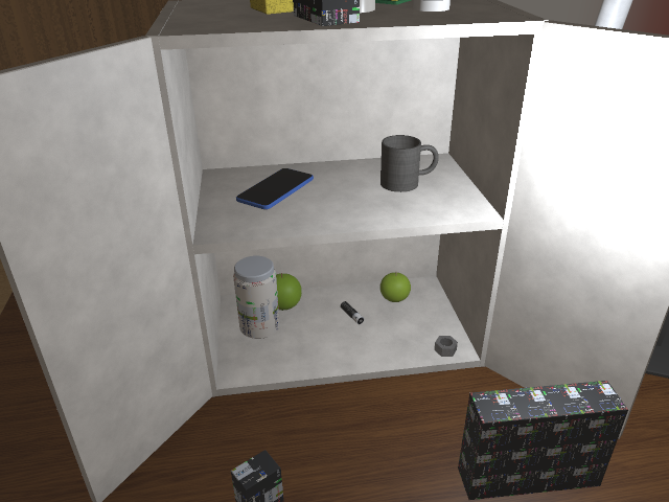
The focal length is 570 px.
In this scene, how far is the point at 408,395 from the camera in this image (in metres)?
1.05

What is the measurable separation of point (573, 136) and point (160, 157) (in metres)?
0.58

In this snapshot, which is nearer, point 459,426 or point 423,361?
point 459,426

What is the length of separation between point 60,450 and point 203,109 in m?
0.64

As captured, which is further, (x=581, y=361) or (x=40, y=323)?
(x=581, y=361)

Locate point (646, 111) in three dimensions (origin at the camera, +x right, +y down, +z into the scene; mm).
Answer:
(398, -178, 730)

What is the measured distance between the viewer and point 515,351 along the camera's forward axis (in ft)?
3.40

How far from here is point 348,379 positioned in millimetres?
1076

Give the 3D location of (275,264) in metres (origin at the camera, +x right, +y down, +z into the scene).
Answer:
(-0.130, 0.029, 1.264)

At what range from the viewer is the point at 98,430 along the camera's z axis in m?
0.82

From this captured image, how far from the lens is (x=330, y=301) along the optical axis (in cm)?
126.4

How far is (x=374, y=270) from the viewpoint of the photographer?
1.31m

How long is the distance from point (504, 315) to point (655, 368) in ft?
1.08

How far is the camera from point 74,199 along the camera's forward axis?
2.242 ft

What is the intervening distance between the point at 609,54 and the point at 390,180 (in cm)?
40.5

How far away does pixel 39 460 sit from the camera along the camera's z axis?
0.93 metres

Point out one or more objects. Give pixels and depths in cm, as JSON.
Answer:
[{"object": "mug", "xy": [404, 162], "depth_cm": 100.0}, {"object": "phone", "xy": [274, 188], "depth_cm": 102.8}, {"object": "jar", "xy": [256, 297], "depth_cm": 109.9}, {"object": "nut", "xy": [445, 345], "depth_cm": 113.5}]
